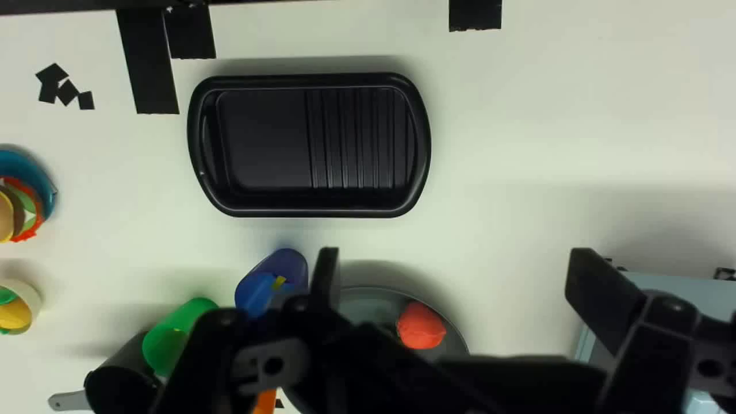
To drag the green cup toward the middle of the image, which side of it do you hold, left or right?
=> Right.
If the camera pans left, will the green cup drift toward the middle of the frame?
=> Yes.
